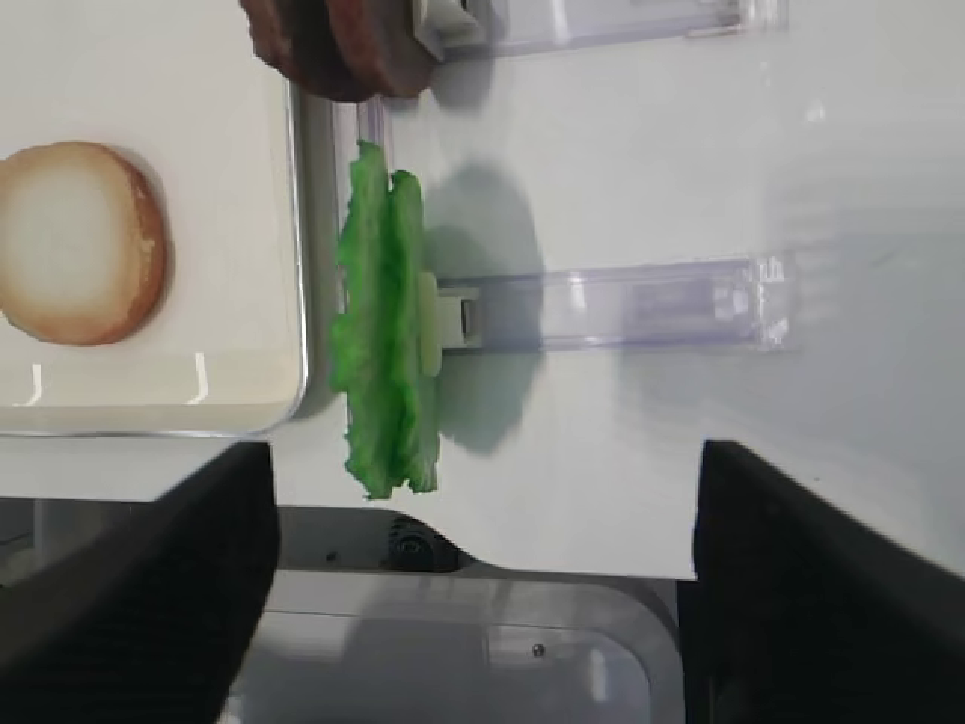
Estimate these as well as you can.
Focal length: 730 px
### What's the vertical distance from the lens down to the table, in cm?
31.2 centimeters

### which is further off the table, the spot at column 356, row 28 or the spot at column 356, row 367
The spot at column 356, row 367

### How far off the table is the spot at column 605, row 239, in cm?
0.0 centimeters

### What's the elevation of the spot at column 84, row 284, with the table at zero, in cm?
2.2 centimeters

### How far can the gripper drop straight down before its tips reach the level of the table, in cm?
19.4 centimeters

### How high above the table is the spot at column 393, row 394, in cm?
9.6 centimeters

